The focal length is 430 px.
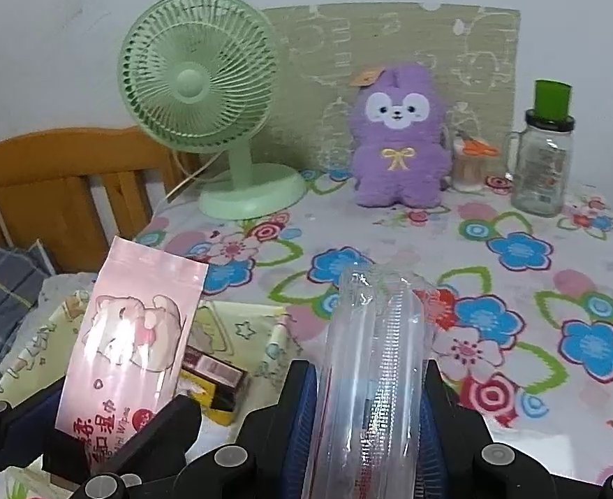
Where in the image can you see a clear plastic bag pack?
(366,416)

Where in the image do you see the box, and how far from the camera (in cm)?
[254,325], 29.2 cm

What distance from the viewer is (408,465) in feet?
0.303

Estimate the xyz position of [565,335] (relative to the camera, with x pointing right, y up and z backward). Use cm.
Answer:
(24.3, -8.1, -34.8)

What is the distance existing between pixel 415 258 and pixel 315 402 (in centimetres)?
39.8

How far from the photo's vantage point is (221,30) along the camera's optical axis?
451 mm

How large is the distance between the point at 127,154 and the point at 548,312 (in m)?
0.765

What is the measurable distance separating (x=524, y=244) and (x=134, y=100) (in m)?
0.537

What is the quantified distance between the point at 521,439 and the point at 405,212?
379 millimetres

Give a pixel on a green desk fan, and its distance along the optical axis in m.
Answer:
[205,94], 0.484 m

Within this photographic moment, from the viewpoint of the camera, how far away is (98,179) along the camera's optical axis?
861 mm

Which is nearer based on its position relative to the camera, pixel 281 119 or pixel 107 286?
pixel 107 286

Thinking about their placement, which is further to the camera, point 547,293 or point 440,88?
point 440,88

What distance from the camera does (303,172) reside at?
0.738 m

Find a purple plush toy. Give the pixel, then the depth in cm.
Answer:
[401, 150], 56.7 cm

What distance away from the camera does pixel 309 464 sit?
0.095 m

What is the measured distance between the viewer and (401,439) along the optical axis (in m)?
0.096

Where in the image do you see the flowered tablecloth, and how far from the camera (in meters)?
[575,290], 0.401 meters

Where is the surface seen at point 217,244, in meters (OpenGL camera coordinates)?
(-0.118, 0.007, -0.564)

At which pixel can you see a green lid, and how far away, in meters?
(553, 100), 0.466 meters

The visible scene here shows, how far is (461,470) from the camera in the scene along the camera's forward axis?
0.071 meters

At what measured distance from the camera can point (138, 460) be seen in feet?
0.341

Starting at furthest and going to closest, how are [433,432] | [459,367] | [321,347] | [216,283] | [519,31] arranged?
[519,31], [216,283], [321,347], [459,367], [433,432]
